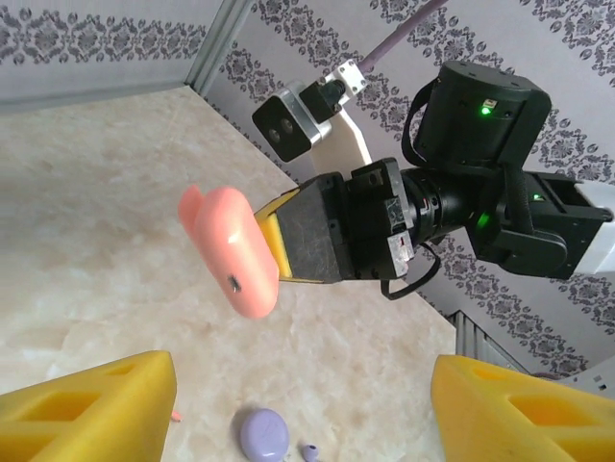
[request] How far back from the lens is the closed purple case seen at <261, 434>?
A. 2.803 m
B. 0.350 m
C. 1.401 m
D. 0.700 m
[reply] B
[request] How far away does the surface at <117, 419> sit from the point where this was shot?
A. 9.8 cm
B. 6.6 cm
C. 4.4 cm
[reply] B
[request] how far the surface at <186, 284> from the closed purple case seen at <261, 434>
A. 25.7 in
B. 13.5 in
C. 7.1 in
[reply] C
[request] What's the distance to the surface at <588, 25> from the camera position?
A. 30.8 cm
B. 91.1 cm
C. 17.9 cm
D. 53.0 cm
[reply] D
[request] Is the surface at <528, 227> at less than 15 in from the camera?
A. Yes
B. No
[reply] A
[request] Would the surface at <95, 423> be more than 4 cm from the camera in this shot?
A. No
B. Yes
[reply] B
